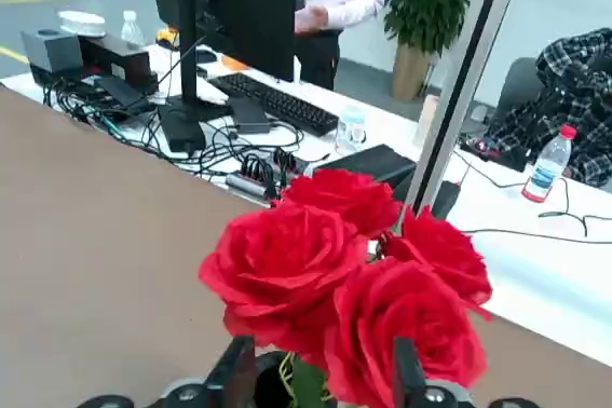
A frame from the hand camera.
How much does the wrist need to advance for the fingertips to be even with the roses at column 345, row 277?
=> about 2.1 in
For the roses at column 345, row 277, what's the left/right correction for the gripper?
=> right: 0.3 in
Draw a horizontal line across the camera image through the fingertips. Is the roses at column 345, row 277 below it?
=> no
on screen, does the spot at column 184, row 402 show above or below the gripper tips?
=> below
